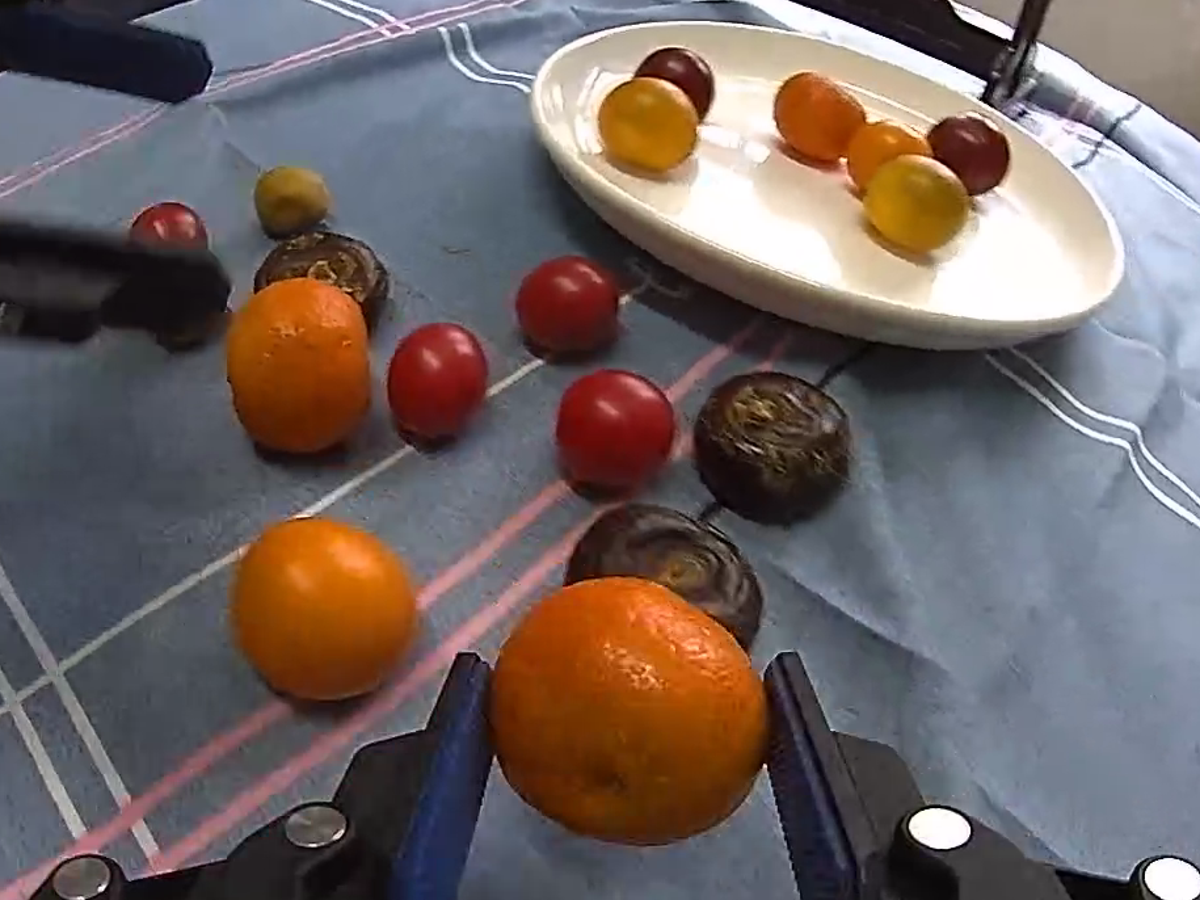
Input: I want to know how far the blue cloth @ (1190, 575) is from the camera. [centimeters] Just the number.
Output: 21.5
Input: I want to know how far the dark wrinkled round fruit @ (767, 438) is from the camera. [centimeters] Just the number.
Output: 20.4
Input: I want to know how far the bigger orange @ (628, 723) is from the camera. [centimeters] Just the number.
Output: 10.5
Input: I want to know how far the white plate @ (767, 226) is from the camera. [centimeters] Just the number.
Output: 29.8
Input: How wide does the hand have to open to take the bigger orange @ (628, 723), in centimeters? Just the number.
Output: 4.2
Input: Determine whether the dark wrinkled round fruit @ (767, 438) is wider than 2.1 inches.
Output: no
